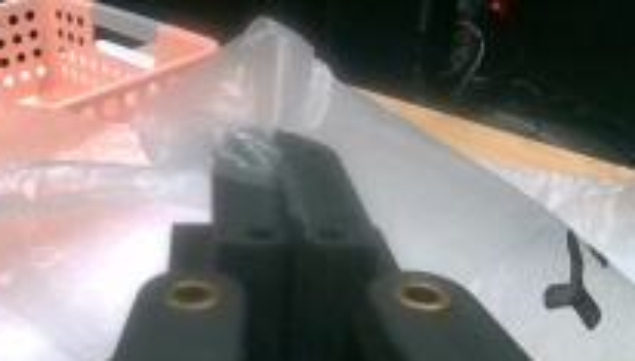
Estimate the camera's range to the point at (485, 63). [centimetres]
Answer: 202 centimetres.
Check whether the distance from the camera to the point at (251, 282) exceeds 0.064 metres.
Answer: Yes.
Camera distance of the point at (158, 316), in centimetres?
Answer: 7 centimetres.
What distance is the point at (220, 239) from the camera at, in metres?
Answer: 0.08 metres.
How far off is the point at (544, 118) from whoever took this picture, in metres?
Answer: 1.96 metres.
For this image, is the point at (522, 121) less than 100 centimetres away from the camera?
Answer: No.
